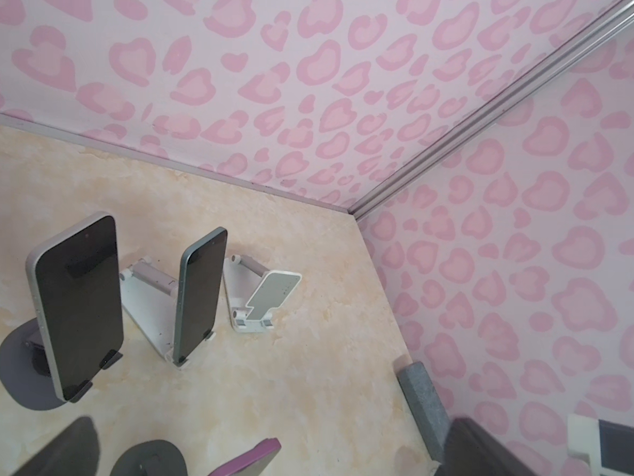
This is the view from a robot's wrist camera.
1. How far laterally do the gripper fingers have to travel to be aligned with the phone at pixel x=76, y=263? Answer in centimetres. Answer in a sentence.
The sideways correction needed to align the end effector with the phone at pixel x=76, y=263 is 13.9 centimetres left.
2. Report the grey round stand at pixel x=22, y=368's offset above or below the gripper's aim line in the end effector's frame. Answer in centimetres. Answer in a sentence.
The up/down move of the end effector in its own frame that lines it up with the grey round stand at pixel x=22, y=368 is 16.7 centimetres down.
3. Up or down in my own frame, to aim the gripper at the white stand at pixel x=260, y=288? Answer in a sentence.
In the gripper frame, the vertical direction toward the white stand at pixel x=260, y=288 is down.
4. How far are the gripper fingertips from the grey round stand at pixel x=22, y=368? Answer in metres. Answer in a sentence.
Distance from the claw tips to the grey round stand at pixel x=22, y=368 is estimated at 0.339 metres.
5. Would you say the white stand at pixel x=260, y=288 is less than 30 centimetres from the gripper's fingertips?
No
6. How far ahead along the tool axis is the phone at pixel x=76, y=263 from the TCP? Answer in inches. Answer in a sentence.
Looking down the gripper's axis, the fingertips are behind the phone at pixel x=76, y=263 by 6.1 inches.
